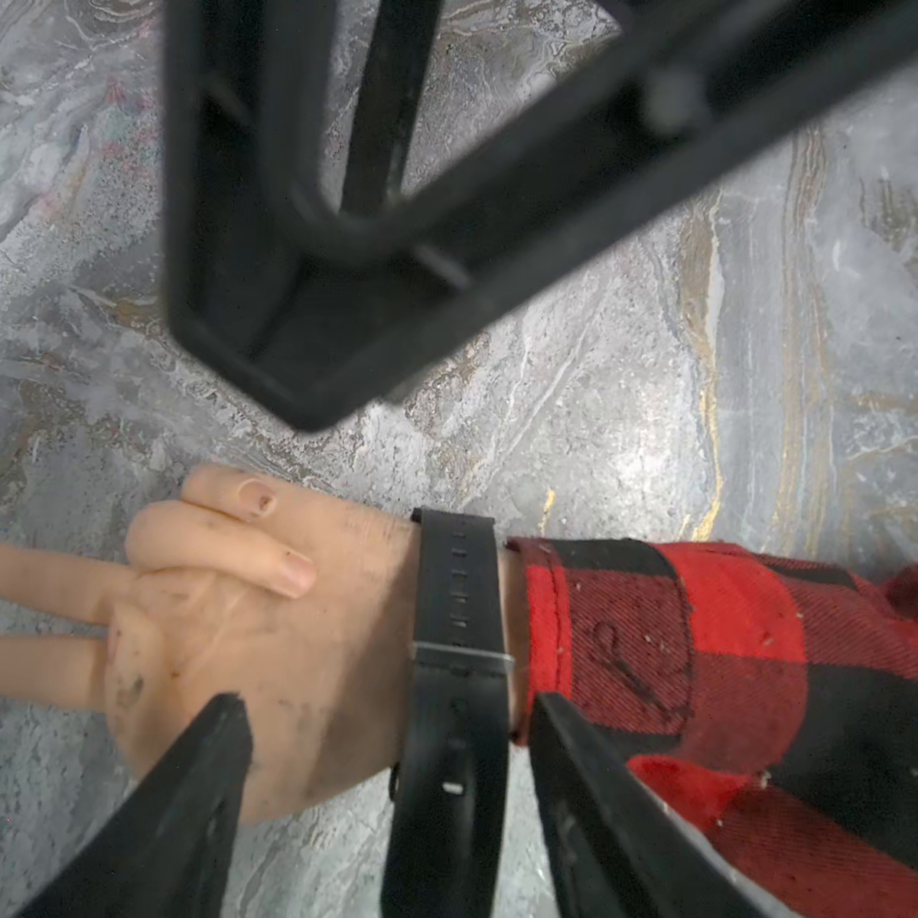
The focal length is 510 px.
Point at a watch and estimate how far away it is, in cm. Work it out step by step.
Location: (450, 773)
Endpoints: (408, 713), (507, 722)
Size in pixels = sqrt((507 - 408)^2 + (722 - 713)^2) = 99 px
Actual size ≈ 2.0 cm
Depth = focal length * actual size / size in pixels = 510 * 2.0 / 99 = 10.3 cm
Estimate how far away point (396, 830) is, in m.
0.10
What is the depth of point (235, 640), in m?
0.13
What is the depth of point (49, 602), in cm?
14.9
